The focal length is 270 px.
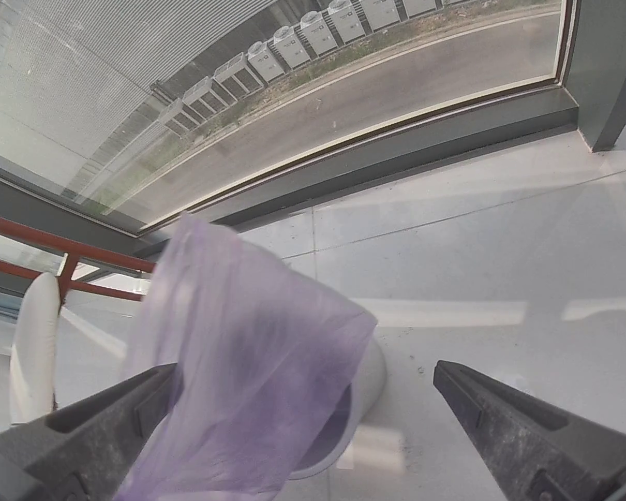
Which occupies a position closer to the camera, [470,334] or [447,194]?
[470,334]

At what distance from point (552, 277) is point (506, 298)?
93 millimetres

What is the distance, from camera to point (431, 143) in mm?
495

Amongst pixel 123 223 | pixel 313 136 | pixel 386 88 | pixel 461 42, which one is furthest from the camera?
pixel 123 223

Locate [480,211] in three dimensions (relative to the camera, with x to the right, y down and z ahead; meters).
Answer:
(0.323, -0.072, 0.465)

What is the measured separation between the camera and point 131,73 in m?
0.362

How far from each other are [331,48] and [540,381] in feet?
2.116

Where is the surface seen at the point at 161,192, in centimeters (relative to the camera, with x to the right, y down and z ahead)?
(-44.5, -16.6, 71.4)

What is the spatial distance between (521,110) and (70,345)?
2.110 metres

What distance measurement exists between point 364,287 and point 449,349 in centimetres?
19.9

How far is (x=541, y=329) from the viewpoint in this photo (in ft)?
1.176

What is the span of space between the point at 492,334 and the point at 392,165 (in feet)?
1.258

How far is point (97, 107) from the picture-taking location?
0.410m

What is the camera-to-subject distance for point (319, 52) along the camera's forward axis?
379mm

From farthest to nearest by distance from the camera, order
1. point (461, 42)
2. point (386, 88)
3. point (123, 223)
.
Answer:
point (123, 223), point (386, 88), point (461, 42)

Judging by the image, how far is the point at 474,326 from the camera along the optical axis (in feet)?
1.372

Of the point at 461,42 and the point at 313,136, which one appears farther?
the point at 313,136

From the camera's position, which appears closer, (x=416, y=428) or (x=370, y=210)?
(x=416, y=428)

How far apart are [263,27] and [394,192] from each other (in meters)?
0.406

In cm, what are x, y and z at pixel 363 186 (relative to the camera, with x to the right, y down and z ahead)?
(11.7, -14.7, 60.3)

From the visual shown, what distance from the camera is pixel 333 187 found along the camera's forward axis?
2.027 ft

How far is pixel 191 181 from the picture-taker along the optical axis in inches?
26.86

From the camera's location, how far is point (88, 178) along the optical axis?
0.603 meters
